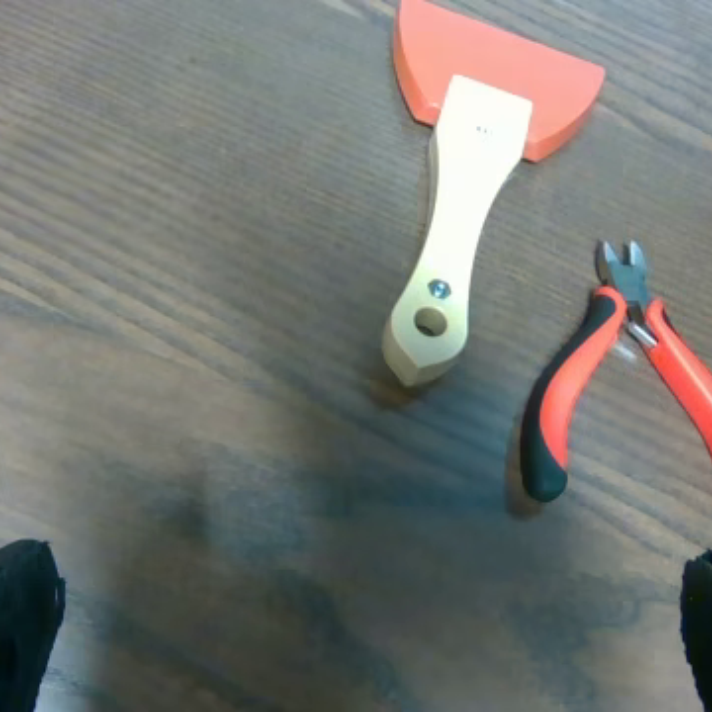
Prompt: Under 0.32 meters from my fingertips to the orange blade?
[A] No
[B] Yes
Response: [B] Yes

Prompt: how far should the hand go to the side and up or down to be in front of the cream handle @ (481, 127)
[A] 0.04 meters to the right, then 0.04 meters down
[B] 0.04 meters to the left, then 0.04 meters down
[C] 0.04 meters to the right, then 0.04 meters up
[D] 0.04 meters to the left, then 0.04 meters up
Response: [C] 0.04 meters to the right, then 0.04 meters up

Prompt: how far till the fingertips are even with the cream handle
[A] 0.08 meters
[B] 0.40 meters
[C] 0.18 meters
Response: [C] 0.18 meters

